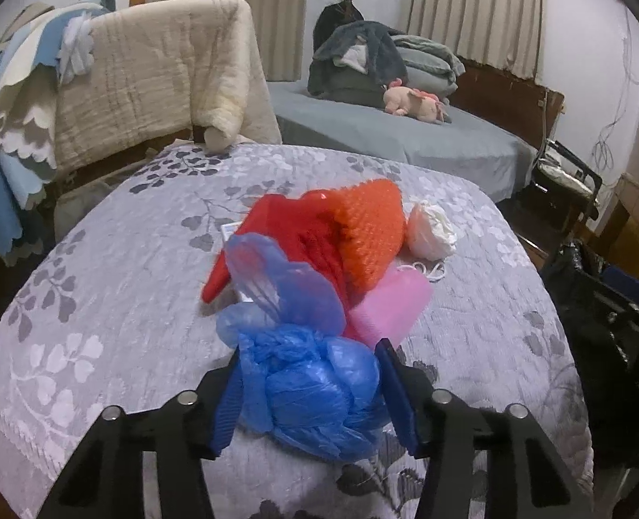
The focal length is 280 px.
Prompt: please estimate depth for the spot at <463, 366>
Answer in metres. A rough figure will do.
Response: 0.16 m.

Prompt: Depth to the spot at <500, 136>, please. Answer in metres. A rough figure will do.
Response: 1.35 m.

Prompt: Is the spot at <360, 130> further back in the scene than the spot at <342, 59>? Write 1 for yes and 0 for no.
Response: 0

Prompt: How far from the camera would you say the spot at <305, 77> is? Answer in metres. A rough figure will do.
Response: 2.34 m.

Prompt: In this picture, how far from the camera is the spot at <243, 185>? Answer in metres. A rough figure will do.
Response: 0.32 m.

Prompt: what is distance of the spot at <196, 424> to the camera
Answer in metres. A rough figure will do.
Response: 0.06 m.

